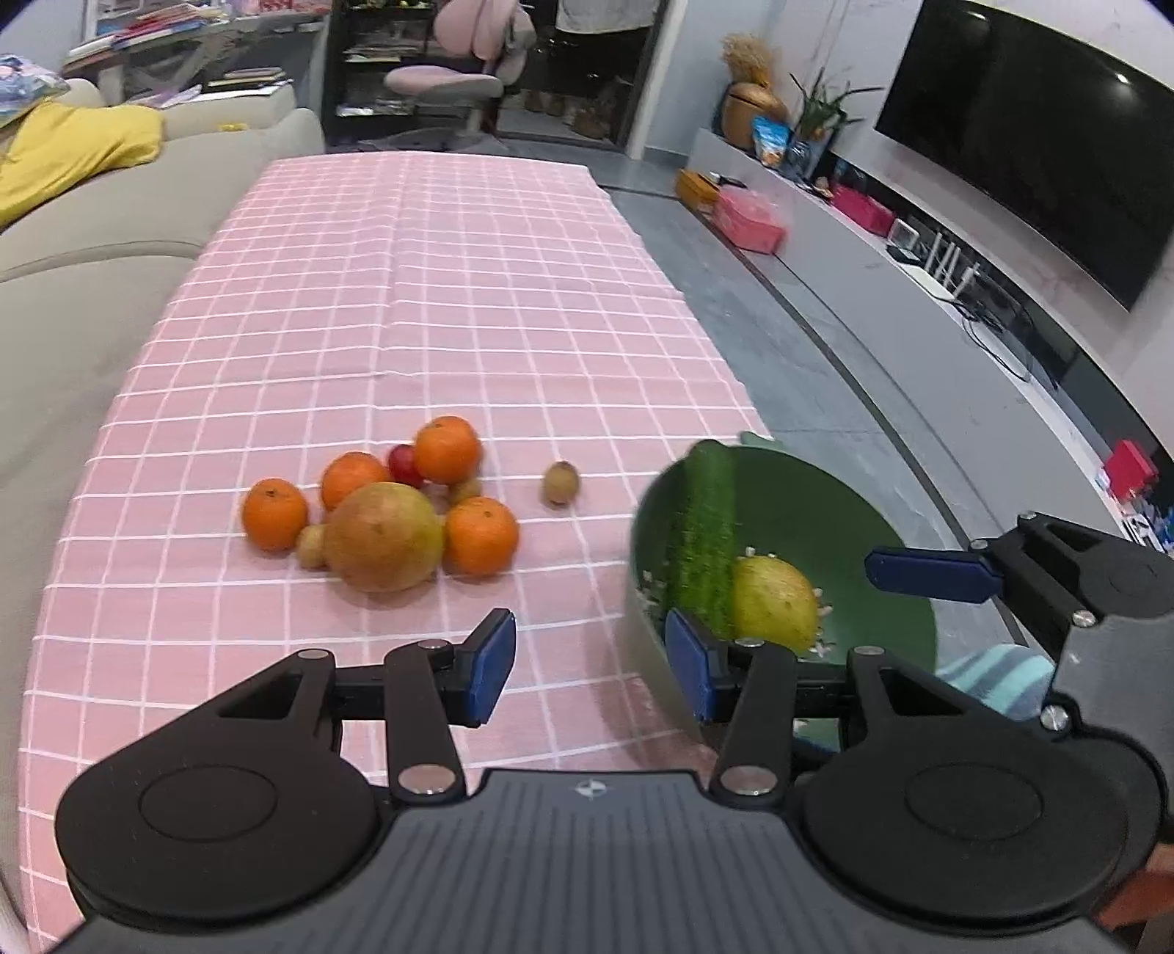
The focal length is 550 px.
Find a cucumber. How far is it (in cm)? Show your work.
Position in the image: (703, 555)
Opposite edges: (675, 536), (734, 540)
Span in pixels = sqrt((734 - 675)^2 + (540 - 536)^2) = 59 px
Real span: about 3.2 cm
Depth = focal length * real span / span in pixels = 550 * 3.2 / 59 = 29.8 cm
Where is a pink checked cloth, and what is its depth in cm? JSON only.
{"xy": [365, 296], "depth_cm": 49.5}
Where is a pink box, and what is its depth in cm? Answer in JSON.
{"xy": [743, 216], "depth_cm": 186.4}
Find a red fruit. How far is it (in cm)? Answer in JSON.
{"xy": [401, 461], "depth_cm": 34.0}
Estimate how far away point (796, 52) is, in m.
1.877
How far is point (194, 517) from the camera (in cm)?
29.5
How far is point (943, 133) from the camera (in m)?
1.249
